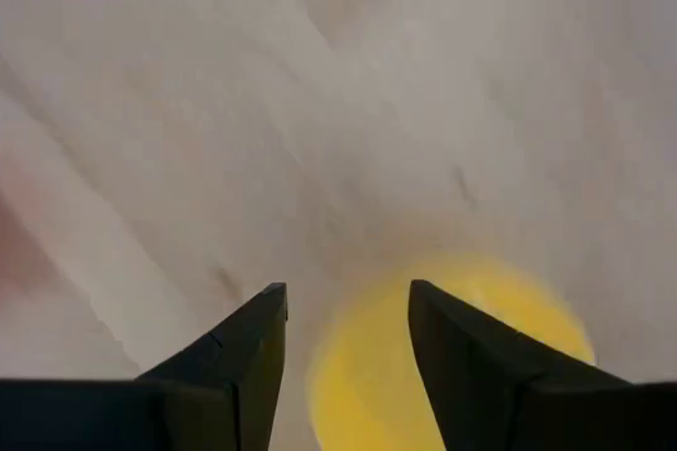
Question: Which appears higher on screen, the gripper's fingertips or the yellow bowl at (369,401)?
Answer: The gripper's fingertips.

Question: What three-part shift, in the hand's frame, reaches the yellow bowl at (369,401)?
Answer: Right by 25 mm, down by 119 mm and forward by 85 mm.

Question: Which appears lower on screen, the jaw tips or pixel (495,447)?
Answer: Pixel (495,447).

